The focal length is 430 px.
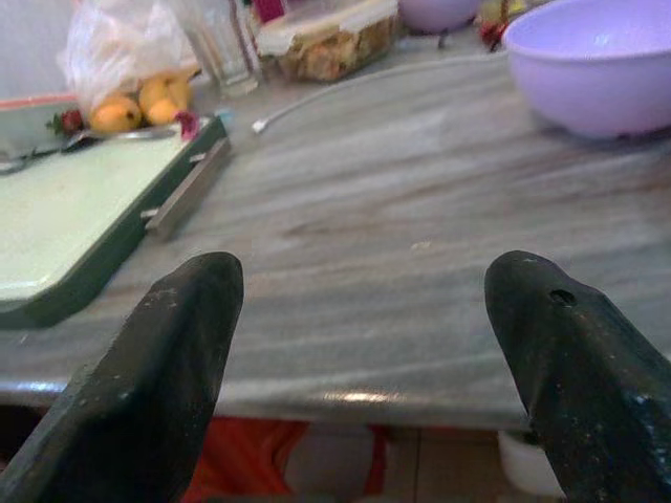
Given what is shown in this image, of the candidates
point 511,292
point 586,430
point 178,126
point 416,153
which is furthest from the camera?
point 178,126

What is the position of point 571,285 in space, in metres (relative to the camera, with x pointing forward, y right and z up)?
(0.075, 0.041, -0.006)

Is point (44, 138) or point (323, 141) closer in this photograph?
point (323, 141)

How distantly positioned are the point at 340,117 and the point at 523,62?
0.688 ft

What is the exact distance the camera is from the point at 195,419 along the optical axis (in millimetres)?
72

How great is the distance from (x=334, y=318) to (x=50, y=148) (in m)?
0.510

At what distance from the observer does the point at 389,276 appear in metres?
0.228

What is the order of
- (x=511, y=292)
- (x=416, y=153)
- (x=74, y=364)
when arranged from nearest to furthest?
(x=511, y=292)
(x=74, y=364)
(x=416, y=153)

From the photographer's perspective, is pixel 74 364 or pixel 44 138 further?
pixel 44 138

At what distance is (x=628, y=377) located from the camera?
0.186ft

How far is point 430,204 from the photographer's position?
265 millimetres

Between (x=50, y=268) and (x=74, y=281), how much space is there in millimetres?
36

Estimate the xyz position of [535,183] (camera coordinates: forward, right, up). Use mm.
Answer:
(251, 117, 41)

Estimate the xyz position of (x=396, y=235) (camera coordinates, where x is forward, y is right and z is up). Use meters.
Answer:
(0.252, 0.035, 0.010)

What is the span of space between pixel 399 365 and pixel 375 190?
14.4 centimetres

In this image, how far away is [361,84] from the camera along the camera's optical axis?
0.478m

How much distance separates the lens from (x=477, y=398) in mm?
165

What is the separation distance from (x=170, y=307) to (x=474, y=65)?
44.2 cm

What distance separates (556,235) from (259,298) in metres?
0.162

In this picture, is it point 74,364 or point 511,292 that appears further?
point 74,364

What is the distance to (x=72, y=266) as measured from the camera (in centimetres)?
28.9

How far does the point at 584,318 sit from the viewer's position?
0.066m

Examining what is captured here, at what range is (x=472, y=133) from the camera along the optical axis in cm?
31.9
